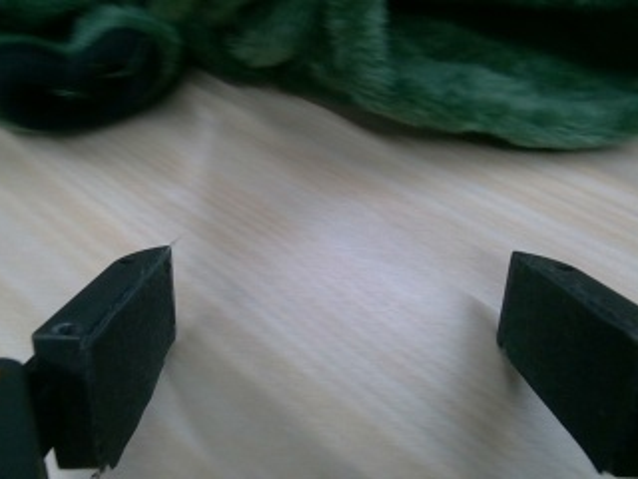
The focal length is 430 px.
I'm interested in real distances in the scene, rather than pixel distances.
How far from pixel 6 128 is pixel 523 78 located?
0.541 ft

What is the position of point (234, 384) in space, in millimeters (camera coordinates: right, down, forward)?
(-20, 33, 99)

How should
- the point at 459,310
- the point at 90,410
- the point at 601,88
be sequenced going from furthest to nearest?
the point at 601,88 > the point at 459,310 > the point at 90,410

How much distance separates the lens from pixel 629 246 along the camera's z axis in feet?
0.386

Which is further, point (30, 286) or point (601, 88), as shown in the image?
point (601, 88)

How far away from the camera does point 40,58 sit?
4.46 inches

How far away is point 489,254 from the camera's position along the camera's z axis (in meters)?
0.116

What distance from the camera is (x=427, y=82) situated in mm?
130

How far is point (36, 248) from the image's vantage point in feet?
0.375

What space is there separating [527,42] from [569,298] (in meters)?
0.105

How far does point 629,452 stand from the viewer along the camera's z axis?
0.064 metres

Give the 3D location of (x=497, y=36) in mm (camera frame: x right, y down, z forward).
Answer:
(59, -67, 145)

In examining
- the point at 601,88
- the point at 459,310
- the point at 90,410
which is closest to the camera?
the point at 90,410

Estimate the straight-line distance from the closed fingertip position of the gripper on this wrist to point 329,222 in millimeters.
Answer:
13

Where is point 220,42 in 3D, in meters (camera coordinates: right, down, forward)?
(-0.031, -0.062, 0.135)

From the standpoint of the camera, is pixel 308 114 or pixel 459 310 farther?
pixel 308 114

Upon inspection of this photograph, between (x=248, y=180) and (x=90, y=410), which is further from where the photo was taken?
(x=248, y=180)

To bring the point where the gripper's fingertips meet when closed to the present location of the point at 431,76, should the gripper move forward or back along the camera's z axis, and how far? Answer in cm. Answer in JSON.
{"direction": "forward", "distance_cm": 1.9}

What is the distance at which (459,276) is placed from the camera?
0.113 m

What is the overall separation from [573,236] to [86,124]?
5.77 inches

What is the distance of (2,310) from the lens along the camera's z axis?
10.6 centimetres

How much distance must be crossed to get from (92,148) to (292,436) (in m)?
0.103

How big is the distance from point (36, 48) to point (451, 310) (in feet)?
0.422

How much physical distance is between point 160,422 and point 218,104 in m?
0.096

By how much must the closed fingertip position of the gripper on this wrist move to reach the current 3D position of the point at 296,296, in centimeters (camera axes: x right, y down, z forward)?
(-0.8, 0.8, -0.3)

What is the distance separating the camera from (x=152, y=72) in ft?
0.432

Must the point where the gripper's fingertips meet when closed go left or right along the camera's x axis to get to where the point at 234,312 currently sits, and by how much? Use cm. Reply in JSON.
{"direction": "left", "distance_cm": 2.4}
